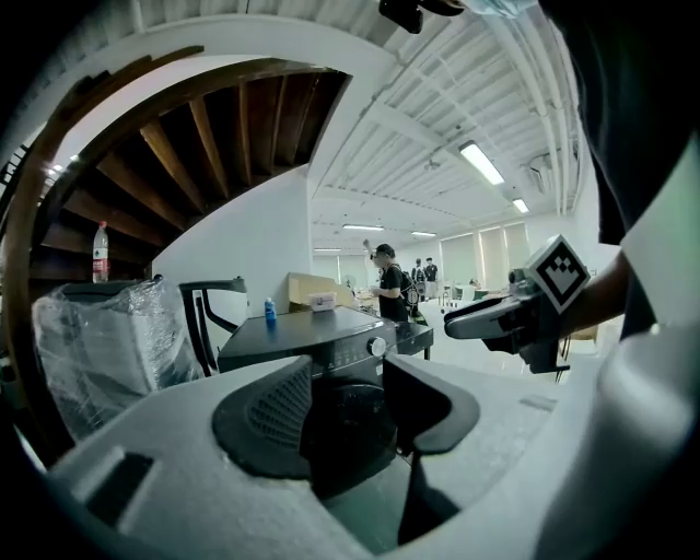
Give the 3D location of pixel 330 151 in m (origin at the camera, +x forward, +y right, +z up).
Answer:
(1.542, -0.219, 1.354)

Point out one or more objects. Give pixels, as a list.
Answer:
- door (350,420)

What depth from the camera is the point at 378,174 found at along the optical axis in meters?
2.44

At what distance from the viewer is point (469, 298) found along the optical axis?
3639 mm

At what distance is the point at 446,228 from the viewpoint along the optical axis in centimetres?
515.2

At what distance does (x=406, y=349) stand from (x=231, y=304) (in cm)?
134.5

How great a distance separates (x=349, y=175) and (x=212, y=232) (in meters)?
2.12

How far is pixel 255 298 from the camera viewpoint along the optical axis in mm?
1588

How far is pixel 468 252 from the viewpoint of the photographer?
4.80 meters

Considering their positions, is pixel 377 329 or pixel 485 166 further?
pixel 485 166

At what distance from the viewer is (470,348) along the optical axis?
231.8 centimetres

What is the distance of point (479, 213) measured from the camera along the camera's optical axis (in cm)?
398.5

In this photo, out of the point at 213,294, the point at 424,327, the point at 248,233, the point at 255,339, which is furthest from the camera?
the point at 248,233

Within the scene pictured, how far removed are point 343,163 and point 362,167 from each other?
1.035ft

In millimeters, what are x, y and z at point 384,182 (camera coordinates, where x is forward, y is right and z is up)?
(2684, 595, 1671)

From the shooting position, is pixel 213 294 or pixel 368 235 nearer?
pixel 213 294

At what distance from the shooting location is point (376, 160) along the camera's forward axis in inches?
81.88

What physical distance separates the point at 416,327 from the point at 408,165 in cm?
234.2
